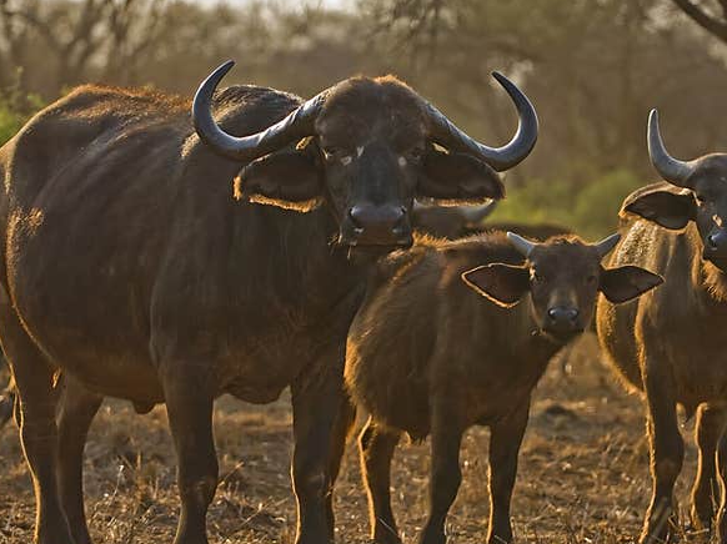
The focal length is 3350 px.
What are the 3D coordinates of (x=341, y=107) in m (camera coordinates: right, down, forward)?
(-0.07, -0.56, 11.43)

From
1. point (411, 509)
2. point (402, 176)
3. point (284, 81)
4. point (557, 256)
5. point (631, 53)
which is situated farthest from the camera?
point (284, 81)

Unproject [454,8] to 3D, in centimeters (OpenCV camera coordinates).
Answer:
(163, -475, 6038)

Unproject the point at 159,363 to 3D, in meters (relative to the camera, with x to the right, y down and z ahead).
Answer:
(-0.73, 0.33, 11.98)

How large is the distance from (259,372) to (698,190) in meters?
3.08

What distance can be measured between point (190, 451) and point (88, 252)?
3.66ft

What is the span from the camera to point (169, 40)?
61047 mm

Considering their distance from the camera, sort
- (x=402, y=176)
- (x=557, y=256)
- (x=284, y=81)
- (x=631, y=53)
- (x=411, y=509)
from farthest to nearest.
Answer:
(x=284, y=81), (x=631, y=53), (x=411, y=509), (x=557, y=256), (x=402, y=176)

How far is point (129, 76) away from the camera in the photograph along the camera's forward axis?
5022 cm

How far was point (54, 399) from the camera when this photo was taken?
1437 centimetres

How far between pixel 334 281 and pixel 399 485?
7.12 m

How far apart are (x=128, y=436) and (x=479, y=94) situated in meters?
51.7

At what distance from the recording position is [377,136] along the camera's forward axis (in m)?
11.3

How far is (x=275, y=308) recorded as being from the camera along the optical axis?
11923 mm

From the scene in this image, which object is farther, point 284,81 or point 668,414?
point 284,81

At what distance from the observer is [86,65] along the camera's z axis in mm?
56625

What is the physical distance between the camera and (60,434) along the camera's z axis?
14197mm

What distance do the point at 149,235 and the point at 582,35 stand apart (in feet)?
169

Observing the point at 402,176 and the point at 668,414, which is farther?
the point at 668,414

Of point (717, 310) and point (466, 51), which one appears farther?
point (466, 51)

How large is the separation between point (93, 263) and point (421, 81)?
54323 mm

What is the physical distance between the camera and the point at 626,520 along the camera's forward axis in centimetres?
1704

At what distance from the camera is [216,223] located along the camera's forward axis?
1193 cm
